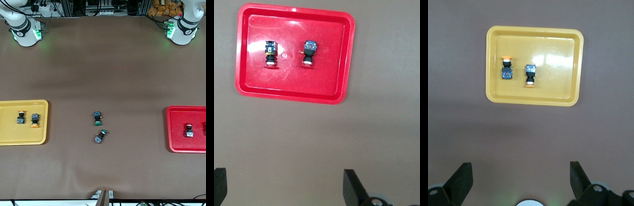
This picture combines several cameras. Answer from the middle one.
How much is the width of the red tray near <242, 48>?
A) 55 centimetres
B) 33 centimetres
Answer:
B
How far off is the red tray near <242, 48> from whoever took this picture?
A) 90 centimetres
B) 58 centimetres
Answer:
B
